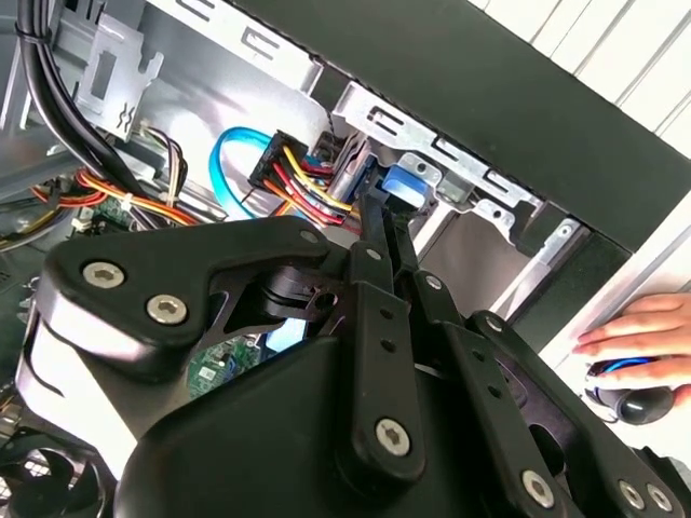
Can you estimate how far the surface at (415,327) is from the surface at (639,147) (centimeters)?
Approximately 10 centimeters.

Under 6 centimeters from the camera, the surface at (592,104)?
Nope.

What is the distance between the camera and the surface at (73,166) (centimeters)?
Approximately 27 centimeters.

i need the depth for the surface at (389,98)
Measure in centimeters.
Approximately 14 centimeters.

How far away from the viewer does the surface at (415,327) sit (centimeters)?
Approximately 11 centimeters.

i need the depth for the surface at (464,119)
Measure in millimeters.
Approximately 138 millimeters.

